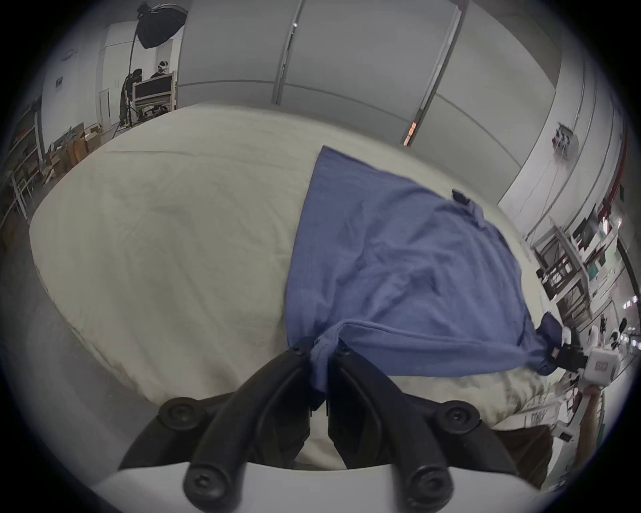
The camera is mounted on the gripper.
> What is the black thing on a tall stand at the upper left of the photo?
It looks like a photography studio light with a black softbox.
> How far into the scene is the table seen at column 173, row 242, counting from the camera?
16.6cm
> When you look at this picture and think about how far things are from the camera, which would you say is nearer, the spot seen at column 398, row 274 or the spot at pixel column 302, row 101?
the spot seen at column 398, row 274
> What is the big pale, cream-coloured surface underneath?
Under the blue fabric
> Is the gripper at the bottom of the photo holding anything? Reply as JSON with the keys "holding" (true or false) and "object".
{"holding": true, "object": "blue cloth"}
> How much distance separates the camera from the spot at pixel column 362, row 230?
22.6cm
